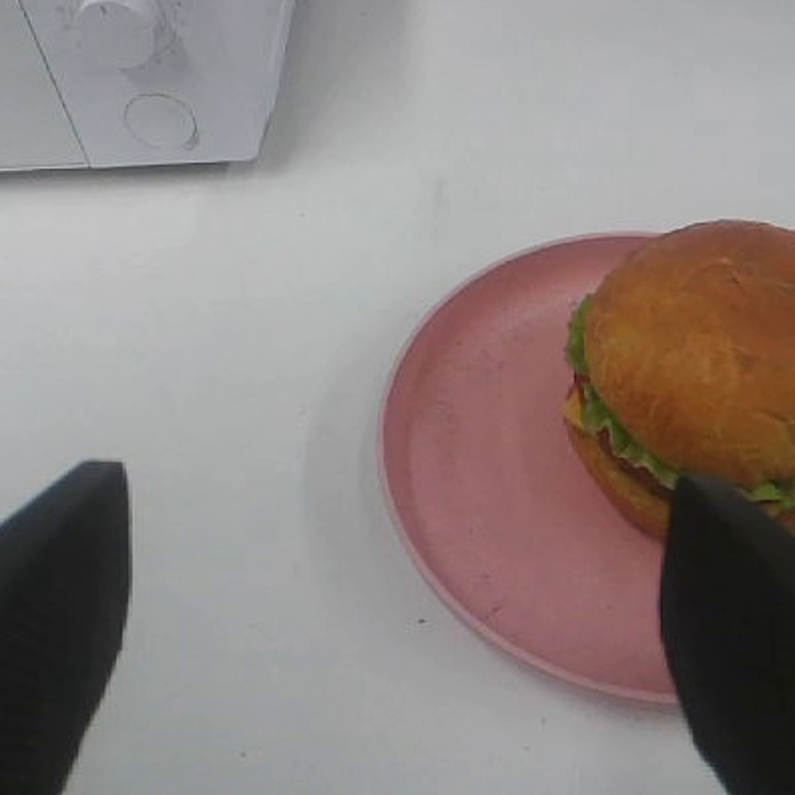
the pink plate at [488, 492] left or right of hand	right
